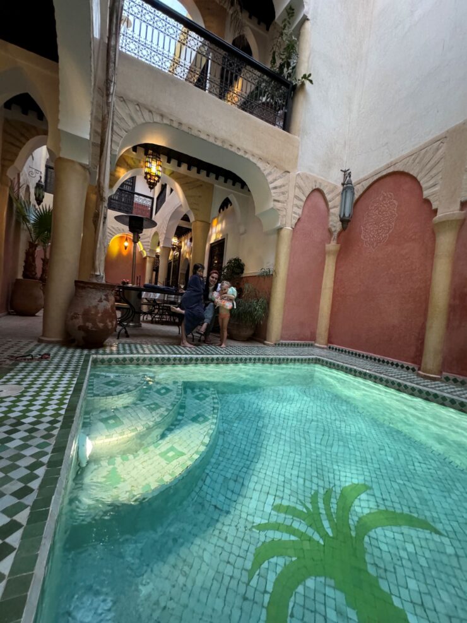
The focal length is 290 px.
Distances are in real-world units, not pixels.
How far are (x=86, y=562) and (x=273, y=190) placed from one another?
22.1ft

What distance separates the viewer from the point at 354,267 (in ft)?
22.0

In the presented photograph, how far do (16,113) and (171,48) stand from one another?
354cm

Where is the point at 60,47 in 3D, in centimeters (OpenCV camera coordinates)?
(-216, -330, 362)

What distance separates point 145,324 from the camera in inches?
340

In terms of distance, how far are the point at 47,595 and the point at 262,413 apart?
7.80 ft

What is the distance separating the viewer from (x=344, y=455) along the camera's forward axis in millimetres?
2406

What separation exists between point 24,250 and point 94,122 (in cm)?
547

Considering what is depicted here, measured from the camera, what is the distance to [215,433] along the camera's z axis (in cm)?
254

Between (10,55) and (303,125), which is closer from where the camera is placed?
(10,55)

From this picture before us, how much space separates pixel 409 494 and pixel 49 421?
249 cm

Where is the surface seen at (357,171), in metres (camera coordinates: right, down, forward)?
(2.98, -3.36, 6.95)

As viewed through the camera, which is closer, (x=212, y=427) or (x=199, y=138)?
(x=212, y=427)

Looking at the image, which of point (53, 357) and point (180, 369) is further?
point (180, 369)

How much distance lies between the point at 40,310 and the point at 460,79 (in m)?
11.2

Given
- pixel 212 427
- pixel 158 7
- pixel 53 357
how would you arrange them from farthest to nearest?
pixel 158 7 > pixel 53 357 > pixel 212 427

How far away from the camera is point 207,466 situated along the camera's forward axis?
2.04 metres

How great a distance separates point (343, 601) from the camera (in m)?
1.17

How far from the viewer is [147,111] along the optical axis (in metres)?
5.18

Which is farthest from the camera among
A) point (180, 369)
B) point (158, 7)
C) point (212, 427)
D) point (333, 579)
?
point (158, 7)

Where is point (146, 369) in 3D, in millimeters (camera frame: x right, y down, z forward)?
(-1233, 825, 4113)

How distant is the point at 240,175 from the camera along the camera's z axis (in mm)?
6887

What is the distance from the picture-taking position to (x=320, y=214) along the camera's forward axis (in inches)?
284
